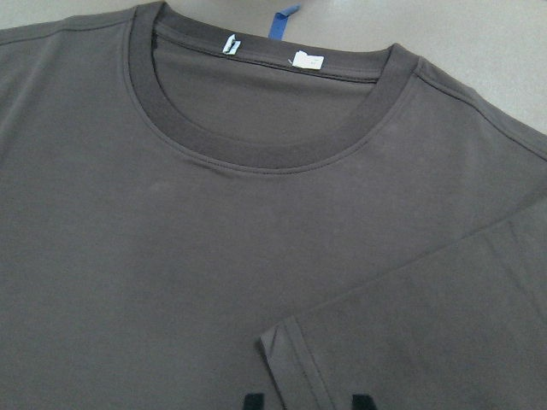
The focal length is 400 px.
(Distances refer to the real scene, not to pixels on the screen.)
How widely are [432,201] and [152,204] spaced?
168 mm

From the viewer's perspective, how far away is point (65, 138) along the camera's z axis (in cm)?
26.0

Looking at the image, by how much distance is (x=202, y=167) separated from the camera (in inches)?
9.75

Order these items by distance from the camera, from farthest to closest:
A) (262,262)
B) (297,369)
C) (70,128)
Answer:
(70,128)
(262,262)
(297,369)

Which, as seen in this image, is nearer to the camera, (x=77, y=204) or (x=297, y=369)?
(x=297, y=369)

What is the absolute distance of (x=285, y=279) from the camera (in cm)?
22.1

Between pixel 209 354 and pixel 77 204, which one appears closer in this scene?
pixel 209 354

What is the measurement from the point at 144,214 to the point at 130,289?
1.77 inches

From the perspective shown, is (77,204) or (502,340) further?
(77,204)

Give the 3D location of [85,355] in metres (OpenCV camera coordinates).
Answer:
(-0.101, 0.081, 0.210)

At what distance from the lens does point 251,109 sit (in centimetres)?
26.2

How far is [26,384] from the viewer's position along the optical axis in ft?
0.675

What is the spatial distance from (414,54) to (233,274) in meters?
0.191

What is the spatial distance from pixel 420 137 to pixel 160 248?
0.568ft

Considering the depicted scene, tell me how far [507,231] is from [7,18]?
37.9 cm

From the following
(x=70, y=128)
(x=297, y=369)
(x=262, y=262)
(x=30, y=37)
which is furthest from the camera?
(x=30, y=37)

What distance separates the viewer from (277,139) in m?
0.253

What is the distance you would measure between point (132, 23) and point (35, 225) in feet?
0.527

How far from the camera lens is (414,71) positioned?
0.872 feet

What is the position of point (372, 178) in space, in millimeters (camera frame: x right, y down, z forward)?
(59, -16, 241)

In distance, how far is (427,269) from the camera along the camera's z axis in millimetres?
220

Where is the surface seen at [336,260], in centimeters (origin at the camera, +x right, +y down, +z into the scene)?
(3.5, 3.2, 22.4)

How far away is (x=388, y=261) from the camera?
0.730 feet
